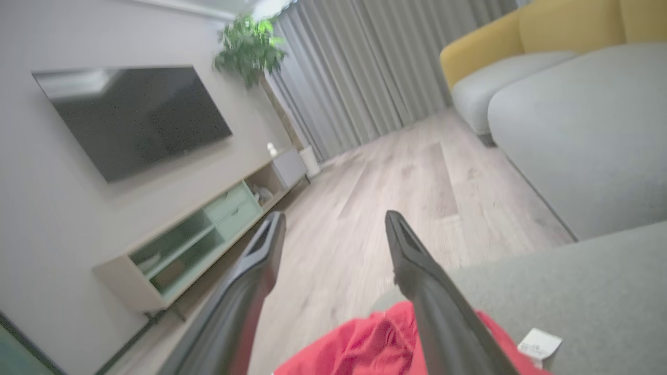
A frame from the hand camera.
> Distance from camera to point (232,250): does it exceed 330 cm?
No
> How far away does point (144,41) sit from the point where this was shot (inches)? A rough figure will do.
Roughly 81 in
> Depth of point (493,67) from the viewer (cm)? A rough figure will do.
Roughly 191 cm
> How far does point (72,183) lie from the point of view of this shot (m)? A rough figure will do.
Roughly 1.42 m
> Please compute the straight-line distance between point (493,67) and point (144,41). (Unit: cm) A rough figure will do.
Roughly 285 cm
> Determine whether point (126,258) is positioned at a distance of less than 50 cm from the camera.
No
